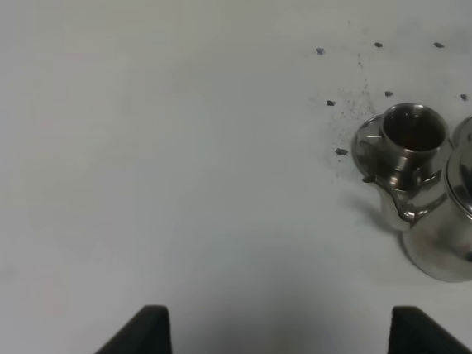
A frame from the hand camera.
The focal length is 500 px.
What's the sideways correction so the jaws line up with the cup at 411,133?
A: left by 12 cm B: right by 12 cm
-> B
find the forward offset of the cup at 411,133 from the fingertips along the tool axis
A: 10 cm B: 18 cm C: 6 cm D: 33 cm
-> D
